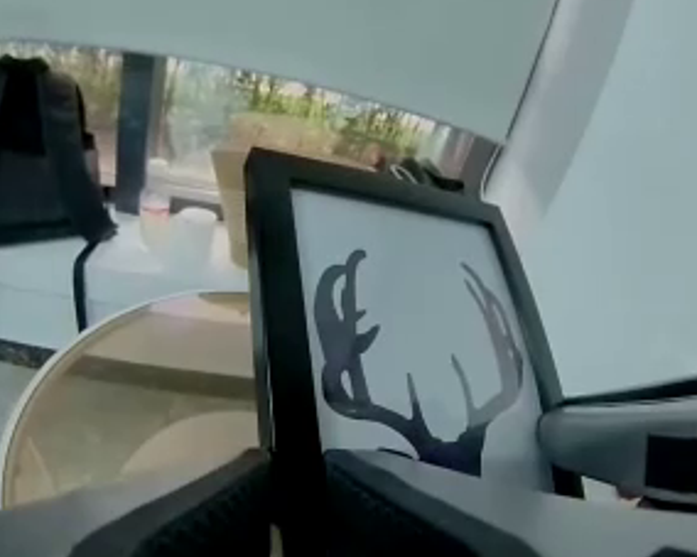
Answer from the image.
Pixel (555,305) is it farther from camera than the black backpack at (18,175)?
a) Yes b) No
a) Yes
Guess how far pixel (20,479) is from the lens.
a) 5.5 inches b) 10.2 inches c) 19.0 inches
b) 10.2 inches
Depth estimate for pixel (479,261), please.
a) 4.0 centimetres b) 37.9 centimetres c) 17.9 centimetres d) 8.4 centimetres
c) 17.9 centimetres
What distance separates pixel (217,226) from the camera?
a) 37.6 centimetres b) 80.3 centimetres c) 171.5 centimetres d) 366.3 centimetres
b) 80.3 centimetres
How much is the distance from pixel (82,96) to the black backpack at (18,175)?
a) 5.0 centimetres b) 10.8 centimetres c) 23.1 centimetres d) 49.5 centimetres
c) 23.1 centimetres
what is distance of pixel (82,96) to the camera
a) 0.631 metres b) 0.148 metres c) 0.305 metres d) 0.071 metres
a) 0.631 metres
